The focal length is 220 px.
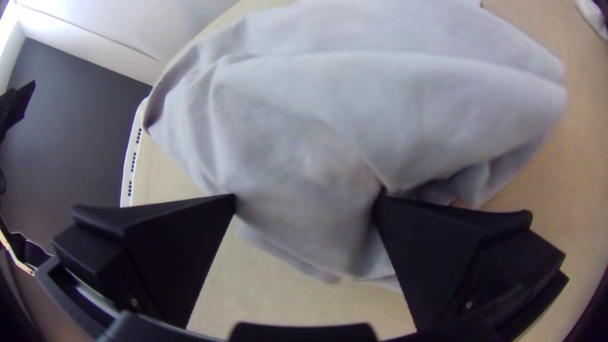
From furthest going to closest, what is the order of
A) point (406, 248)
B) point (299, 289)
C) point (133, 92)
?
point (133, 92) > point (299, 289) > point (406, 248)

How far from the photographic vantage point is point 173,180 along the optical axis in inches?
13.05

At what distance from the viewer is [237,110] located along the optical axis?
0.311 feet

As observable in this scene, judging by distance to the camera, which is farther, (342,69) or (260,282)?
(260,282)

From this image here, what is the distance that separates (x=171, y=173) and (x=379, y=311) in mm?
380

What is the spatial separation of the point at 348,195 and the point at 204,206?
0.058 m

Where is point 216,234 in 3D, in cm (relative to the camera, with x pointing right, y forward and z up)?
(-3.8, 8.3, -3.8)

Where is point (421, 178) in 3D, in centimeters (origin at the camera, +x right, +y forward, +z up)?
(4.8, 7.9, -1.4)

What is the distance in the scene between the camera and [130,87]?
119.6 centimetres

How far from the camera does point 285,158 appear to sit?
90mm

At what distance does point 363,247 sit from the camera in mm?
97

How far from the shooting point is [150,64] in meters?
0.960

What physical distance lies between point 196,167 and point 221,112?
3.7cm

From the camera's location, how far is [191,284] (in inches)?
2.40

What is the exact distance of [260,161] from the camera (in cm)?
9.4

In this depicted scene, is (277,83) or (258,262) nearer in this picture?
(277,83)

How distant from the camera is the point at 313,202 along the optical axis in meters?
0.089

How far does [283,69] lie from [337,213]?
0.064 meters

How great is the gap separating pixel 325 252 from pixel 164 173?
39.8cm

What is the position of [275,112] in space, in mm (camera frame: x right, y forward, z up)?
(-12, 89, 14)

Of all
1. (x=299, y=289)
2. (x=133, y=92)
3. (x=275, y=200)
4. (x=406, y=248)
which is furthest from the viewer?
(x=133, y=92)

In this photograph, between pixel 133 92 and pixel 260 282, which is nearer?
pixel 260 282

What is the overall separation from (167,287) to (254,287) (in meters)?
0.150
